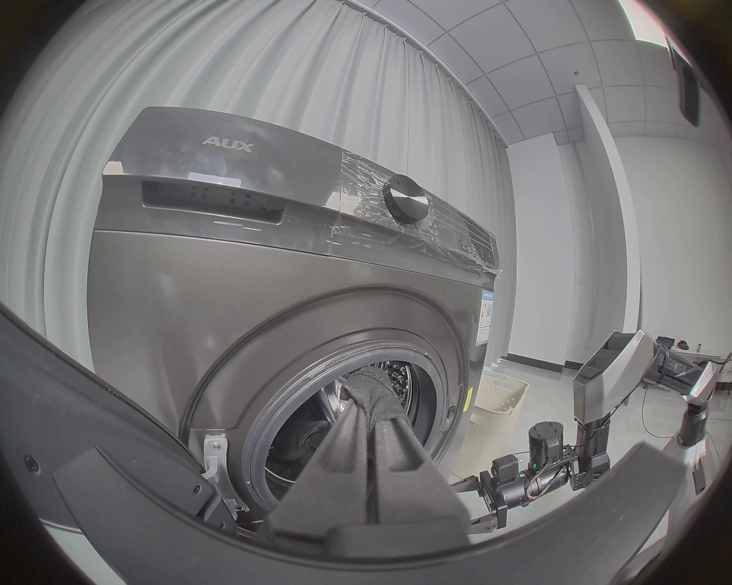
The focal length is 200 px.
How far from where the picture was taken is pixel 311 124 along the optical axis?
68.5 cm

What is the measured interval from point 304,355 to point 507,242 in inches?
98.31

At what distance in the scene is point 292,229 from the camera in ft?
0.53

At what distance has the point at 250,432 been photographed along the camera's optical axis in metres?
0.15

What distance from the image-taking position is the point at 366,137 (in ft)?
2.75

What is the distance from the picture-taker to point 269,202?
0.482ft

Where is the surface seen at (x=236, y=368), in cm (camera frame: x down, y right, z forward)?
(6.8, -11.5, 15.1)

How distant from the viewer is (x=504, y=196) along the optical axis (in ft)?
6.31

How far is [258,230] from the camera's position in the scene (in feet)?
0.48

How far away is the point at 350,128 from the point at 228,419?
1113 mm

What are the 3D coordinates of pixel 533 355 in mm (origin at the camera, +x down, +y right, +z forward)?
(779, 2017, 1877)

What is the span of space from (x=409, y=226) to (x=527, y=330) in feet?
8.71

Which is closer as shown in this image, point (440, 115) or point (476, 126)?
point (440, 115)

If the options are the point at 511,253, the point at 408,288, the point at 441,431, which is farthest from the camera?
the point at 511,253

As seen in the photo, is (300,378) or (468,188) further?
(468,188)

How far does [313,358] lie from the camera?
19.2cm

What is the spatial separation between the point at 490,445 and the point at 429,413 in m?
0.47

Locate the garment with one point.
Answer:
(370, 393)
